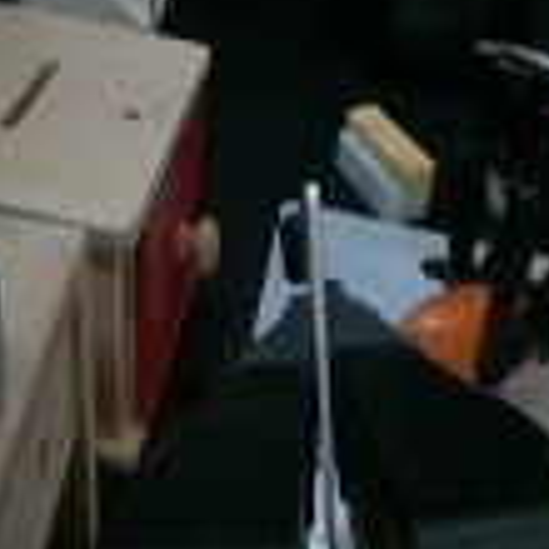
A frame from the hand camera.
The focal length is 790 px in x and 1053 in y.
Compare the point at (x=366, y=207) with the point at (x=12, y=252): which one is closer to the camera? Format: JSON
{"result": "point at (x=12, y=252)"}
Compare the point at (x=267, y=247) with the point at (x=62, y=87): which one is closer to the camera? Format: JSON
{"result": "point at (x=62, y=87)"}
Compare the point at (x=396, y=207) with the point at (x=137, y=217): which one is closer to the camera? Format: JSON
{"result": "point at (x=137, y=217)"}
